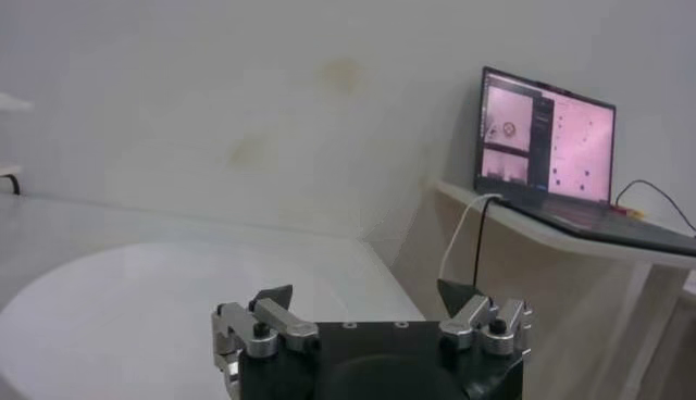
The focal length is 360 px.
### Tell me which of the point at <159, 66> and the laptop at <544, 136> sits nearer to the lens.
point at <159, 66>

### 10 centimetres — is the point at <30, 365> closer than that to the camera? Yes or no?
no

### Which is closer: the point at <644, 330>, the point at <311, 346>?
point at <311, 346>

